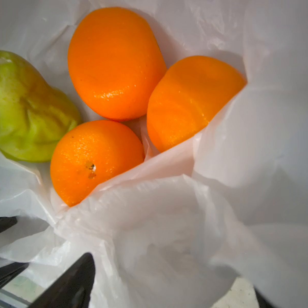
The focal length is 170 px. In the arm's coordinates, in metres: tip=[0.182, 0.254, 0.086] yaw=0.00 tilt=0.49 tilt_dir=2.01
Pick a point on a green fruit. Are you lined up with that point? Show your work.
Green fruit: at (24, 109)
Spot straight below the gripper: (174, 244)
Gap right in the image ≈ -0.107 m
Gap up in the image ≈ 0.084 m
Image right, in the arm's axes = (cos(yaw), sin(yaw)) = (cos(0.00), sin(0.00)) = (1.000, 0.000)
Image up, in the arm's axes = (-sin(yaw), cos(yaw)) = (0.000, 1.000)
Move = gap right × image right + gap up × image up = -0.107 × (1.000, 0.000) + 0.084 × (0.000, 1.000) = (-0.107, 0.084) m
Goal = tip + move = (0.182, 0.254) + (-0.107, 0.084) = (0.075, 0.338) m
Length of the move = √((-0.107)² + 0.084²) = 0.136 m
Lined up (within 0.02 m)? 0.136 ≥ 0.02, so no
